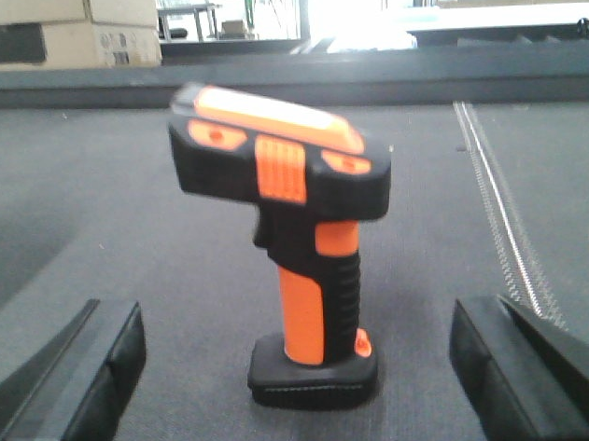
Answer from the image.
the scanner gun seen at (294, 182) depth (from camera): 19.6 centimetres
